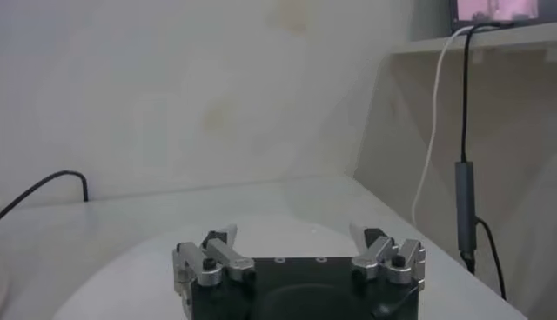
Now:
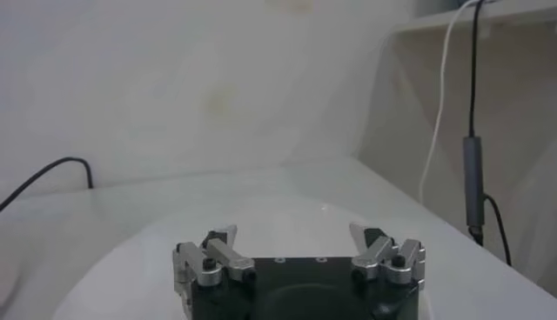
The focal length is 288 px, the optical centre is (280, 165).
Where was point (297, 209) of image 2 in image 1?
[290, 228]
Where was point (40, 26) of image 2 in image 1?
[44, 43]
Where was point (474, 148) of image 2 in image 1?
[466, 172]
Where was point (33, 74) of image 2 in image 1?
[35, 88]
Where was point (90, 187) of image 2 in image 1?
[86, 200]
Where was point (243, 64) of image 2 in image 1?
[241, 83]
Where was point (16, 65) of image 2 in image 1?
[19, 80]
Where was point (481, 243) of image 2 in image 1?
[473, 271]
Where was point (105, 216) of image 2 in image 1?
[99, 230]
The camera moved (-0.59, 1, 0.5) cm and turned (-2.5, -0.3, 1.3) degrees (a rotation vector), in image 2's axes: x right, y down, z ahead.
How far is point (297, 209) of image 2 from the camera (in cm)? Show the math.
Same point in image 1: (290, 228)
Lens distortion: small
Without the rotation = (290, 228) rotated by (2.5, 0.3, -1.3) degrees = (293, 215)
Shift in y = 215 - 209 = 6 px, too small to triangulate
Estimated depth ≈ 39.3 cm
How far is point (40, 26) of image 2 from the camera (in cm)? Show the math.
Same point in image 1: (44, 43)
Lens distortion: small
Without the rotation = (44, 43) rotated by (2.5, 0.3, -1.3) degrees = (39, 34)
Shift in y = 34 - 26 = 8 px, too small to triangulate
Estimated depth ≈ 45.0 cm
